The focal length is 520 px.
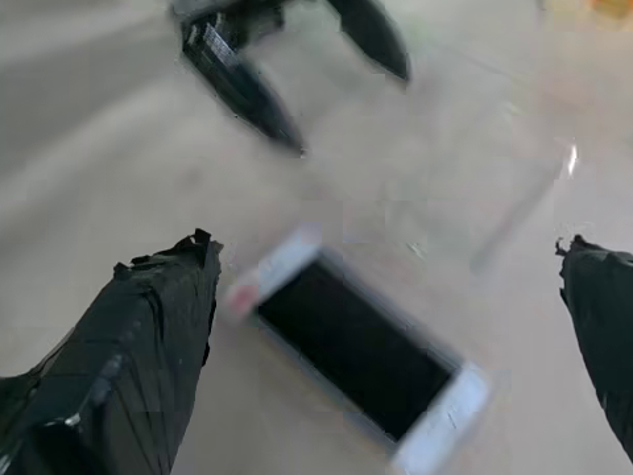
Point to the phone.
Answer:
(363, 354)

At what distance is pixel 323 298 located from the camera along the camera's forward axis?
0.240 metres

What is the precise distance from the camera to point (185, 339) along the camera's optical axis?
0.279 feet

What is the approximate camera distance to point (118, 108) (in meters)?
0.316

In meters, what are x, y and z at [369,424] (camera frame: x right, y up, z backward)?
(0.021, -0.074, -0.207)

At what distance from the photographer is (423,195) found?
11.09 inches

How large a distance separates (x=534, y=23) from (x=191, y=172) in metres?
0.306

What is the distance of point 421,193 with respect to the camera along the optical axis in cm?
28.3

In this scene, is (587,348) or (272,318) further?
(272,318)

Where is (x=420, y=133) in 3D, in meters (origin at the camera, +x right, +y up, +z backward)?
(0.063, 0.063, -0.310)

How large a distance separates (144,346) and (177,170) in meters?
0.226

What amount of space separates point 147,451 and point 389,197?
22.3 cm

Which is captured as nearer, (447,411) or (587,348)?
(587,348)

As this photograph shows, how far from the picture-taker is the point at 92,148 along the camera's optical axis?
0.297 m

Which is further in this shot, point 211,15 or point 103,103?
point 103,103

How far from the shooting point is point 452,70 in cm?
35.5

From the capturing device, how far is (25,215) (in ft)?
0.886

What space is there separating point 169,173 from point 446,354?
0.170m
